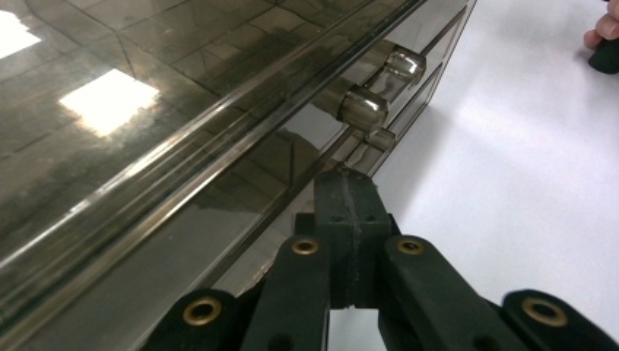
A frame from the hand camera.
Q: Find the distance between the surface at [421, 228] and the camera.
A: 16.5 cm, roughly.
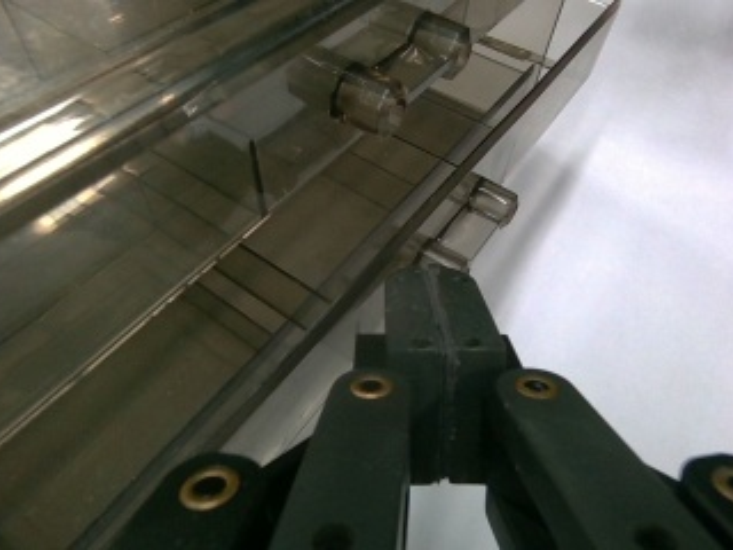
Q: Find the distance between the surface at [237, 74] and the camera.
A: 6.7 cm, roughly.
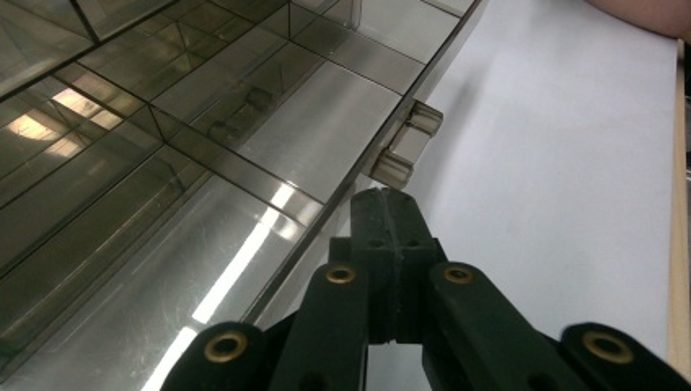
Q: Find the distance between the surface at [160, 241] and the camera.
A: 13.8 cm, roughly.
